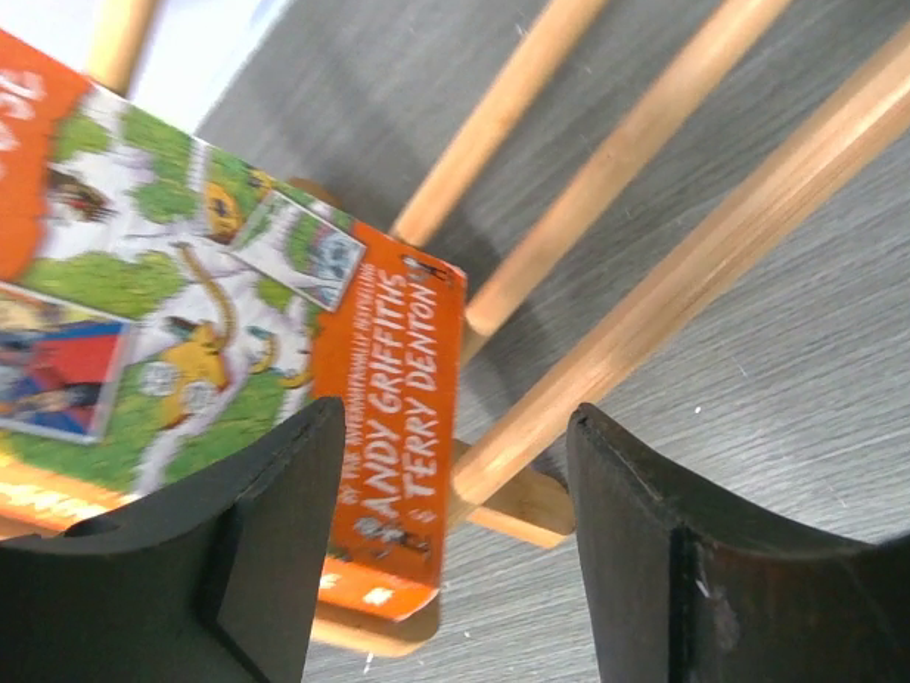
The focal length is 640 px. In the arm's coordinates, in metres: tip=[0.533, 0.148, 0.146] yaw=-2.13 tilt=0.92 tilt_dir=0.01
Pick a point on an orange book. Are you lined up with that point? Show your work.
Orange book: pixel (114, 298)
Where the gripper would land, going straight down: (526, 388)
Gap right in the picture ≈ -0.084 m
Gap up in the picture ≈ 0.025 m
Picture right, in the arm's axes = (cos(yaw), sin(yaw)) = (cos(-2.13), sin(-2.13)) = (-0.531, -0.848)
Picture up, in the arm's axes = (-sin(yaw), cos(yaw)) = (0.848, -0.531)
Move = gap right × picture right + gap up × picture up = -0.084 × (-0.531, -0.848) + 0.025 × (0.848, -0.531) = (0.066, 0.058) m
Goal = tip + move = (0.533, 0.148) + (0.066, 0.058) = (0.599, 0.206) m
Distance to move = √(0.066² + 0.058²) = 0.088 m
Lined up (within 0.02 m)? 0.088 ≥ 0.02, so no
